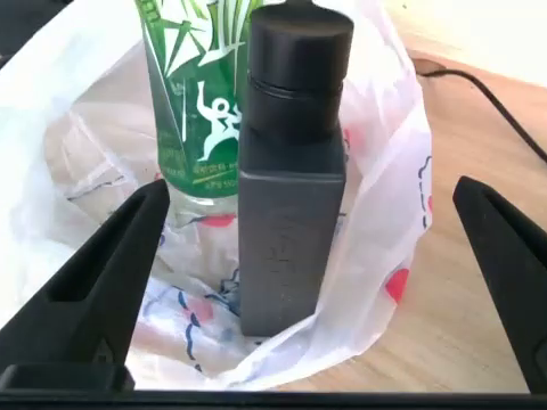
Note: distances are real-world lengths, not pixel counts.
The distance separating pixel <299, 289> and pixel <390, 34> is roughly 19.6 centimeters.
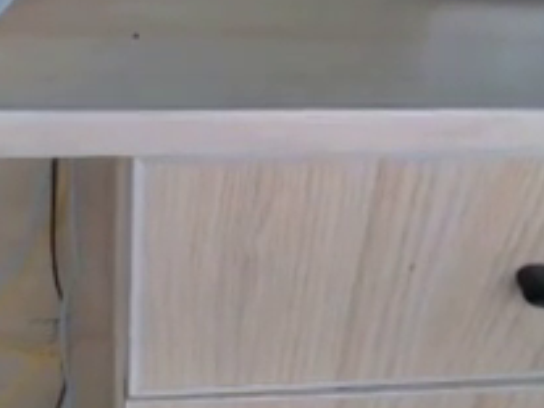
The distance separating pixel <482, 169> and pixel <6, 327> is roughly 72.5 centimeters.
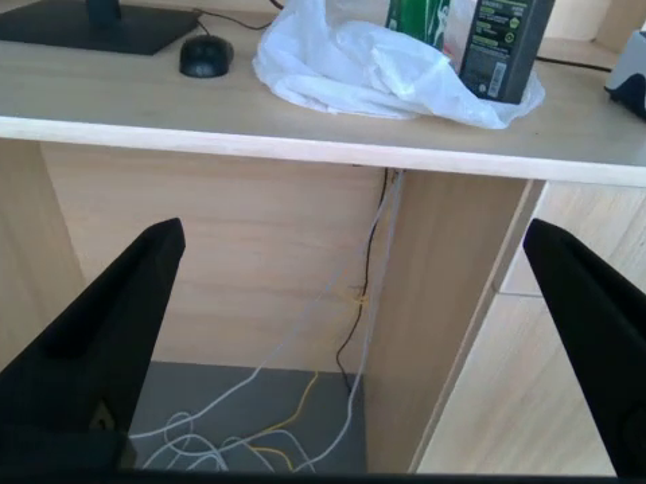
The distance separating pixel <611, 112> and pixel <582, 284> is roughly 44.4 centimeters.
